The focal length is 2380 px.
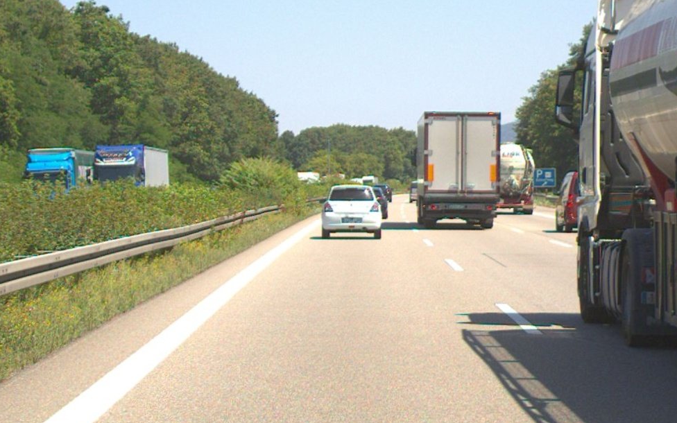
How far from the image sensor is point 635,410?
1605 centimetres

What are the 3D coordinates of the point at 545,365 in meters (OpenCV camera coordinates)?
(1.75, 1.29, 20.14)

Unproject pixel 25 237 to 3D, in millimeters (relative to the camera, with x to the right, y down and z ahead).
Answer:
(-3300, 275, 25077)

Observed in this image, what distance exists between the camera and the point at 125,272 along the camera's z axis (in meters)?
30.4

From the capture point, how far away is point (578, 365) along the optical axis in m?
20.1

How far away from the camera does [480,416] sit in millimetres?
15689

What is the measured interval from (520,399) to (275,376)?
8.40 ft

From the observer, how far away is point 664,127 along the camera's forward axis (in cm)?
2145

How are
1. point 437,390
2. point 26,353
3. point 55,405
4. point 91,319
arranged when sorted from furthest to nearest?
1. point 91,319
2. point 26,353
3. point 437,390
4. point 55,405

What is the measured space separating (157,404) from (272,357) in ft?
13.9

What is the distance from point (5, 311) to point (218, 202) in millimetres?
27455

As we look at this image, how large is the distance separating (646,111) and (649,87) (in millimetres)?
270

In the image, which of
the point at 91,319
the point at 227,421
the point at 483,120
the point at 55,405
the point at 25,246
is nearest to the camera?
the point at 227,421

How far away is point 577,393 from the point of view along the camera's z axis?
1742 cm

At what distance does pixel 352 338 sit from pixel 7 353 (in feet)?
12.9

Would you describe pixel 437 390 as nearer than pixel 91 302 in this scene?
Yes

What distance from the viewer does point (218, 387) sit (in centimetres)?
1766

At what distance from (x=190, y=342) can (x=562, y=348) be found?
356 centimetres

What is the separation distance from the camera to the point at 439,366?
1977 centimetres

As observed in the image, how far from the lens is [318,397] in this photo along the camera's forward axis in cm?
1698

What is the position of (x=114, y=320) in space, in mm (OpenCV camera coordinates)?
(-2343, 1136, 24859)

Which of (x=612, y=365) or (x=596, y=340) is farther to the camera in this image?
(x=596, y=340)

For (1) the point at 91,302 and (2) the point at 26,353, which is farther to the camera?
(1) the point at 91,302
